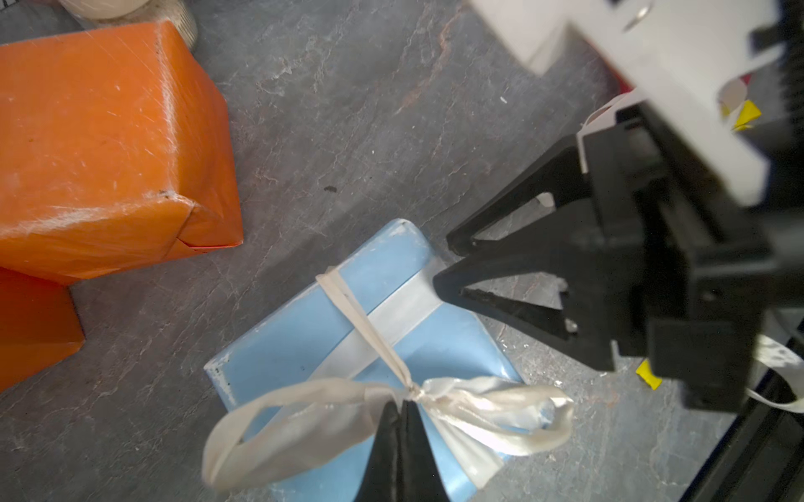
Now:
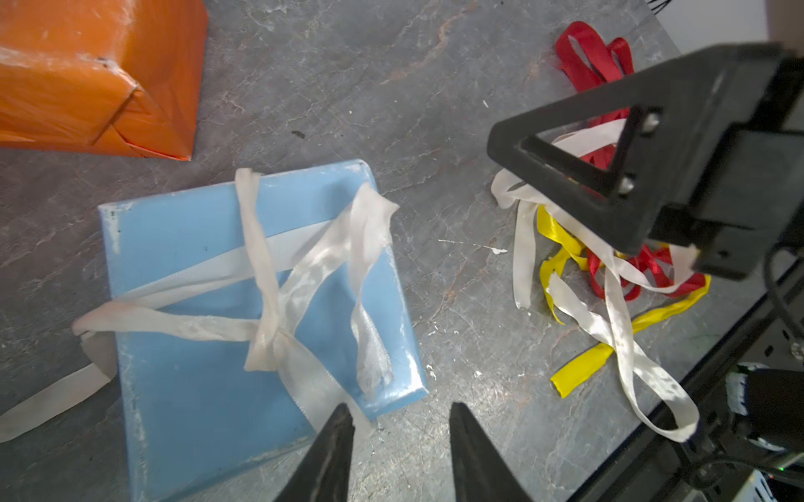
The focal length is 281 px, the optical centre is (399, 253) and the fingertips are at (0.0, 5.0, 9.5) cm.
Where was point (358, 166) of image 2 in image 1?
[402, 227]
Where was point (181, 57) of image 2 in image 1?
[217, 155]
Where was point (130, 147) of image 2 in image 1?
[193, 250]
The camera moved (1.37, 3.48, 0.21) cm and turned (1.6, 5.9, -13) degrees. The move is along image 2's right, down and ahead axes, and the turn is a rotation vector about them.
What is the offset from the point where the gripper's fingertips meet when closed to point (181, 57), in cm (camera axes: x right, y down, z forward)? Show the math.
In image 1: (217, 155)
Lens distortion: small, but non-square pixels can throw off triangulation
Depth ≈ 20.0 cm
Right of the camera ≈ -15.5 cm
Down from the camera ≈ -13.1 cm
From the fingertips = (right, down, depth) - fingertips = (-15.5, -13.1, 20.0) - (0.0, 5.0, 9.5) = (-15.5, -18.1, 10.5) cm
Would the fingertips close on that exact spot? no
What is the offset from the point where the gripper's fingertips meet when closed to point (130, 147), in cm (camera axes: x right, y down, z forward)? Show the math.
In image 1: (193, 250)
Lens distortion: small, but non-square pixels can throw off triangulation
Depth ≈ 19.6 cm
Right of the camera ≈ -18.8 cm
Down from the camera ≈ -7.0 cm
From the fingertips = (right, down, depth) - fingertips = (-18.8, -7.0, 19.6) - (0.0, 5.0, 9.5) = (-18.8, -12.0, 10.1) cm
Would the fingertips close on that exact spot? no
